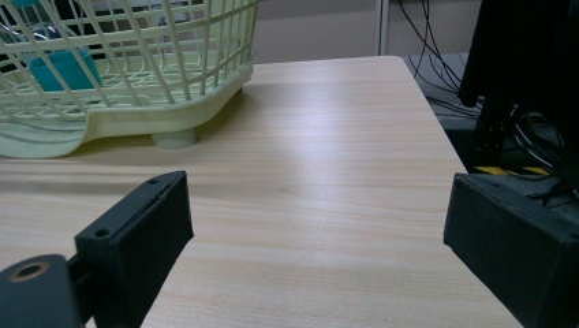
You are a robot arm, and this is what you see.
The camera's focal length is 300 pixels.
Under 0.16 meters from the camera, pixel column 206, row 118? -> no
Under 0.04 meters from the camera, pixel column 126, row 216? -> no
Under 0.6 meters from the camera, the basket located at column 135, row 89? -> yes
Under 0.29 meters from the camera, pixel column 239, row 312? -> yes
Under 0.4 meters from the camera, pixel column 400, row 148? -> yes
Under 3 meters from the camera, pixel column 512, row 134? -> yes
